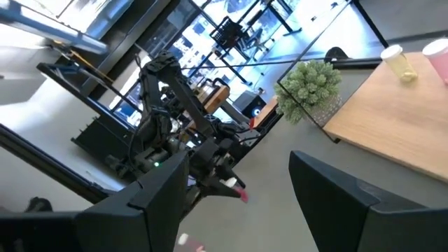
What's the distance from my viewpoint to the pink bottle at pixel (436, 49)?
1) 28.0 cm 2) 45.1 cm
1) 28.0 cm
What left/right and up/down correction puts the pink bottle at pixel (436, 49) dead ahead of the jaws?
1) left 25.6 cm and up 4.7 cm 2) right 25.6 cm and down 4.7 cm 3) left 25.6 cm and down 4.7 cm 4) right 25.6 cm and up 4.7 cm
4) right 25.6 cm and up 4.7 cm
